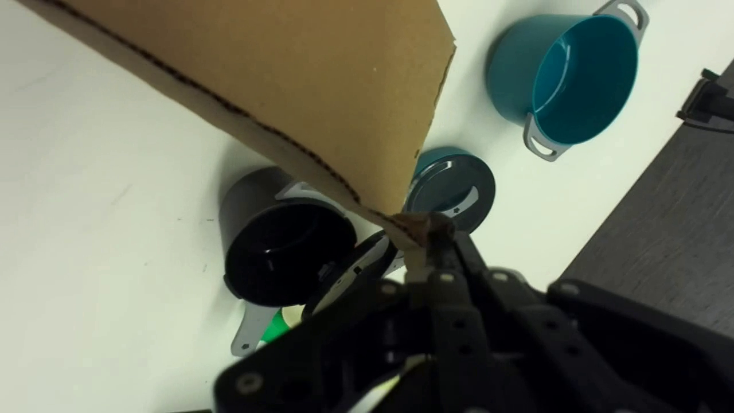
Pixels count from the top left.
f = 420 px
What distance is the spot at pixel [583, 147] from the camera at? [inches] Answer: Roughly 20.2 in.
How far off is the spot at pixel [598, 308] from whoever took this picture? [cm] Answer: Roughly 11.1 cm.
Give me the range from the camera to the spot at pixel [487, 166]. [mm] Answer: Roughly 447 mm.
